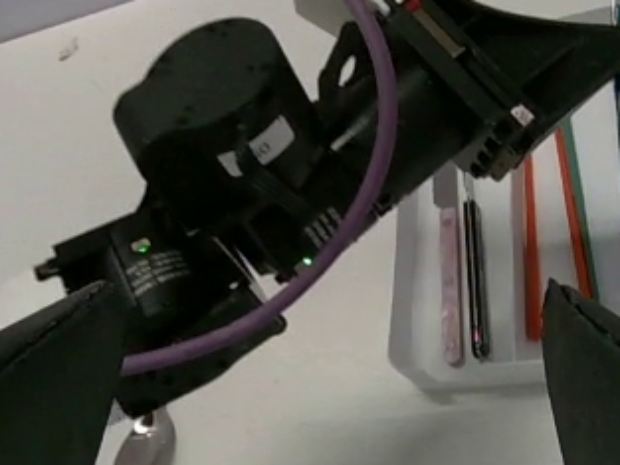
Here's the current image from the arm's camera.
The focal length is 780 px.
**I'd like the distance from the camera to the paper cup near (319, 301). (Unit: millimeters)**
The camera can't see the paper cup from here.

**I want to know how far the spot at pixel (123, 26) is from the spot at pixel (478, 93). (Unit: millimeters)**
Around 642 mm.

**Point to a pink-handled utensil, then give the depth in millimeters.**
(444, 283), 529 mm

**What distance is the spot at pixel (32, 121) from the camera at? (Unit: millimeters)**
Around 869 mm.

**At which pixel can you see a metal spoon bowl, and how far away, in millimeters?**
(141, 458), 558 mm

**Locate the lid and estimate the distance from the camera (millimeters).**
I can't tell, because I don't see any lid.

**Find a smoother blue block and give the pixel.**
No smoother blue block in view, so I can't say.

